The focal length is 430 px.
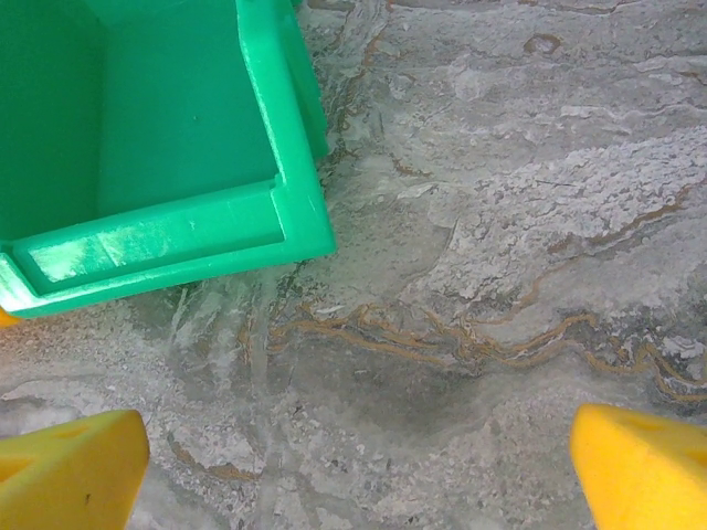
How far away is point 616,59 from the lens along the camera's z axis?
0.176 m

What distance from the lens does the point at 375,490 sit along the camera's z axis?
0.470 feet

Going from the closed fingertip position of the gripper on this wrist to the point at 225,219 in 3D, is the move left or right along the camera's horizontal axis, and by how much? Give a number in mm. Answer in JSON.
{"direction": "left", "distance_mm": 42}

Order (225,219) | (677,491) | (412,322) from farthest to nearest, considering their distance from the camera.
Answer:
(412,322) → (225,219) → (677,491)

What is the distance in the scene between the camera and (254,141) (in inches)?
7.65

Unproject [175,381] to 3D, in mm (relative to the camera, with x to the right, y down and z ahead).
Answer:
(-70, 45, 168)

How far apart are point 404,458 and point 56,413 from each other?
14.1 cm

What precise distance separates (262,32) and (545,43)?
13.4cm

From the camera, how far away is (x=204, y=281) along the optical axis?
0.587 ft

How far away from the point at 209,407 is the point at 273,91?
0.116 metres

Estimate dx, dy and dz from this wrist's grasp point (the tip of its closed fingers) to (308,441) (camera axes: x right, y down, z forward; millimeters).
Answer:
(-17, 27, 59)

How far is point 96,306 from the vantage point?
0.185 meters

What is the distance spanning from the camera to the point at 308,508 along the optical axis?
0.477 feet

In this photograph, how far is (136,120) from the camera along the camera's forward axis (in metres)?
0.210

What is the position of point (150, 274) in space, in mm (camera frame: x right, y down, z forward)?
(-69, 3, 145)

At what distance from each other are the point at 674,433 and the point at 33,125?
0.226 m

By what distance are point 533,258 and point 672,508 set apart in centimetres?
10.1

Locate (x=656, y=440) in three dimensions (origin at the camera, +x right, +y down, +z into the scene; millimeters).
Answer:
(51, 30, 72)

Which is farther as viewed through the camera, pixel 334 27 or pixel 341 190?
pixel 334 27

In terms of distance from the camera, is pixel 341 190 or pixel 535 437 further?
pixel 341 190

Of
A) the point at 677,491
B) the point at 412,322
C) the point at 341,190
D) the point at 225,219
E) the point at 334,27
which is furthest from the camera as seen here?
the point at 334,27

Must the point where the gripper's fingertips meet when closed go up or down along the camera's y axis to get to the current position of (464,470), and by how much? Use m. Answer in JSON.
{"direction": "down", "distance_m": 0.032}

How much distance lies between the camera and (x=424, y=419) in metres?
0.147

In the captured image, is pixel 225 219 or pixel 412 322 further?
pixel 412 322

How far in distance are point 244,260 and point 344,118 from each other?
8.6 centimetres

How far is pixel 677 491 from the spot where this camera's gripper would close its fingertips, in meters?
0.056

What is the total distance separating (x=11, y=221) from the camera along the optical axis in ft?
0.491
